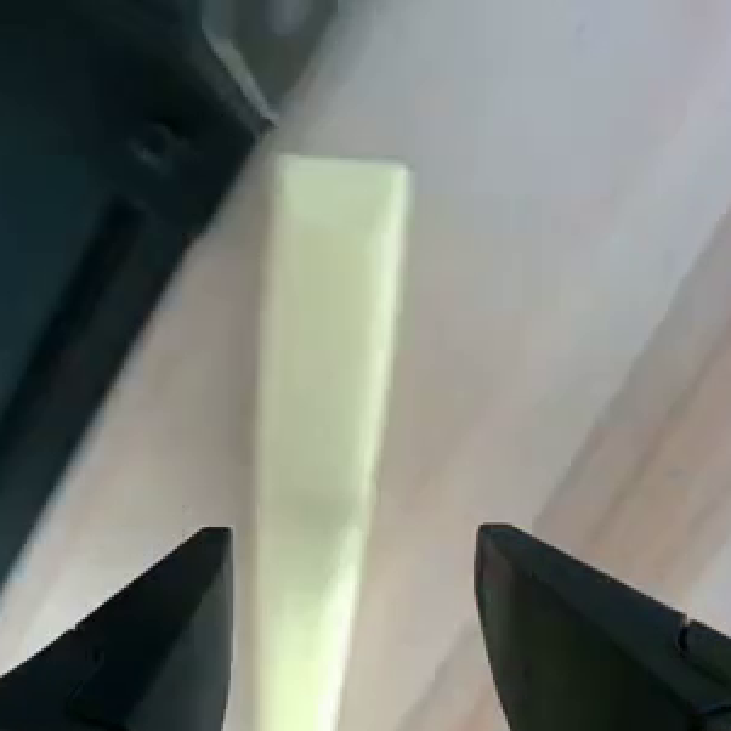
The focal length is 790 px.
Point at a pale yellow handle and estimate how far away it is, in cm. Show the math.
Location: (319, 462)
Edge pixels: (256, 511), (370, 522)
Size in the image = sqrt((370 - 256)^2 + (522 - 511)^2) = 115 px
Actual size ≈ 1.8 cm
Distance from the camera = focal length * actual size / size in the image = 790 * 1.8 / 115 = 12.4 cm
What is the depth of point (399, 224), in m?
0.116
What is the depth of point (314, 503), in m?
0.123
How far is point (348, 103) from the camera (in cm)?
11.8
